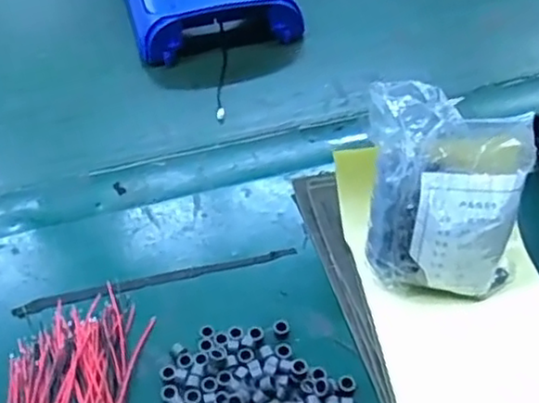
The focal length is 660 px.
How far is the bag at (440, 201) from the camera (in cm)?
42.8
